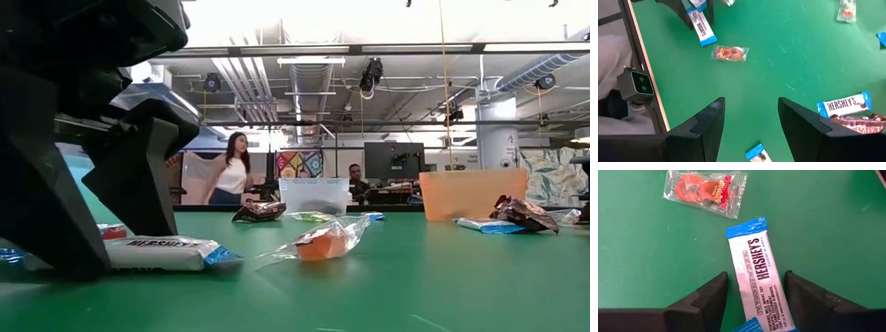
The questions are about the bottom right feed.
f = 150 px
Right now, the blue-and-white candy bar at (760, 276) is 1.2 centimeters from the gripper tips.
